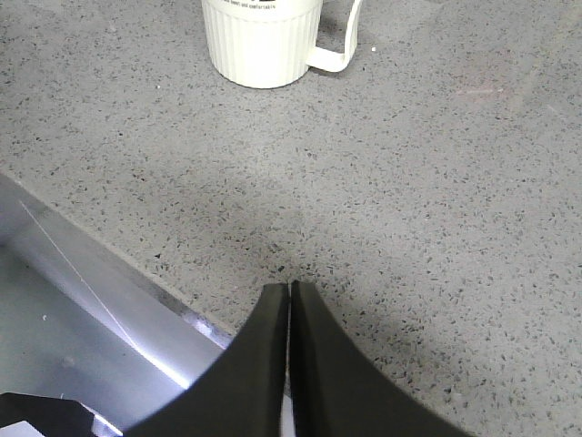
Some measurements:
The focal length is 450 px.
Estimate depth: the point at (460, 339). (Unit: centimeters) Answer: about 22.4 cm
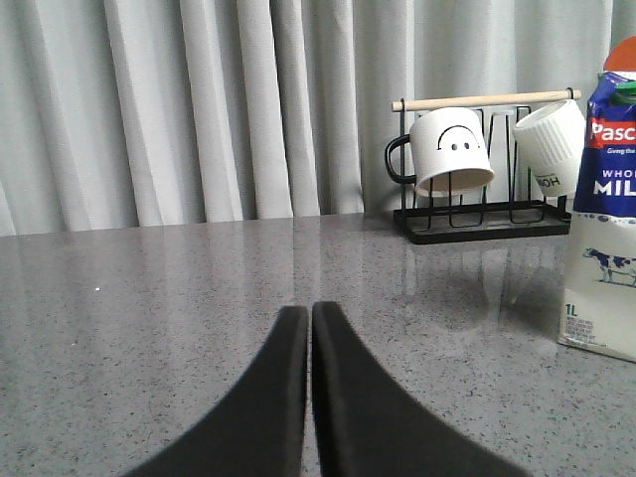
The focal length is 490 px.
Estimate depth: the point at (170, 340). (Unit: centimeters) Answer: about 42.0 cm
